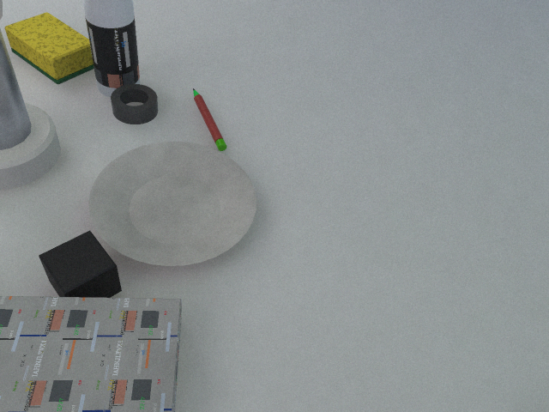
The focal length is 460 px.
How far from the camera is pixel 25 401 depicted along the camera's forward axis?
11.85 inches

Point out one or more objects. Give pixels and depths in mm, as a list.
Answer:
- plate (172, 203): 469 mm
- block (81, 269): 364 mm
- pen (209, 121): 549 mm
- sponge (51, 47): 555 mm

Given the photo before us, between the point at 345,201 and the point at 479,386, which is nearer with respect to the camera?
the point at 479,386

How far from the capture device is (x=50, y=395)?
0.305 m

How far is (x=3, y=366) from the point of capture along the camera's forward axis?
1.025 feet

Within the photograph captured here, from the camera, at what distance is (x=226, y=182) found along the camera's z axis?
1.604ft

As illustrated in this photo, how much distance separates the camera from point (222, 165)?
49.7 centimetres

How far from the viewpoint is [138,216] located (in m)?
0.453

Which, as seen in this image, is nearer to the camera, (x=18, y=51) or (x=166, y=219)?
(x=166, y=219)

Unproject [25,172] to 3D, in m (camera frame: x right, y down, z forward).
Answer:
(-0.241, -0.033, 0.448)

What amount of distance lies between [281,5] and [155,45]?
0.248 metres

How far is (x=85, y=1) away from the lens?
19.21 inches

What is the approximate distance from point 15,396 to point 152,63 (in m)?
0.451

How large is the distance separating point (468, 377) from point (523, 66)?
583mm

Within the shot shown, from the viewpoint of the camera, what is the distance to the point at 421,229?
501 mm

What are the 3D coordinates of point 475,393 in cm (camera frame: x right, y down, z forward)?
(16.9, 15.8, 39.1)

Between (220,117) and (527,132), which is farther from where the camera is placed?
(527,132)

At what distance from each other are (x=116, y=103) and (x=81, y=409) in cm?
34.4
